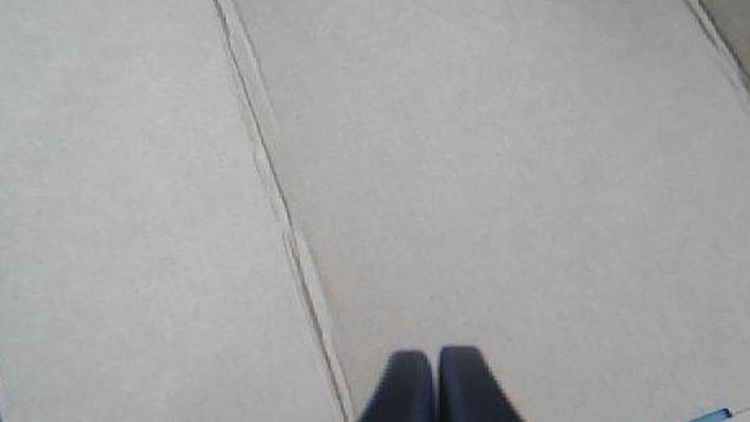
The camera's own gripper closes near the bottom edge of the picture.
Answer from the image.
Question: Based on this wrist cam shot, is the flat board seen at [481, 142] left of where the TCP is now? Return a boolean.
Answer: False

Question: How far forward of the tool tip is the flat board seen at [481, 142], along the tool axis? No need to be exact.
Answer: 19 centimeters.

